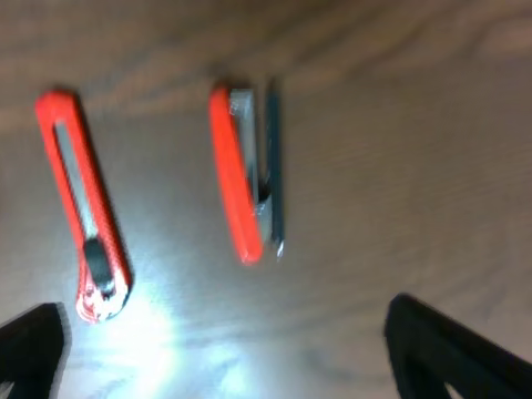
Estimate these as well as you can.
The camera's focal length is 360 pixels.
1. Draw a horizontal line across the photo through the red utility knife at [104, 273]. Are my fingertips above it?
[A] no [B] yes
A
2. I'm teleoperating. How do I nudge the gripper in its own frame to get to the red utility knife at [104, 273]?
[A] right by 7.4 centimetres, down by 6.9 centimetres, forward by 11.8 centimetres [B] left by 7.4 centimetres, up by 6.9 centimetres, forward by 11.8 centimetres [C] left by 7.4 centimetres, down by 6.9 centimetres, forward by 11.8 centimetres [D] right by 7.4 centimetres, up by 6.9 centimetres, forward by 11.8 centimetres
C
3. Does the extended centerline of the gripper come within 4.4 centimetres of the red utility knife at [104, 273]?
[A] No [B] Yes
A
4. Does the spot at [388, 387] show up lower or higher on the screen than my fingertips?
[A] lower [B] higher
A
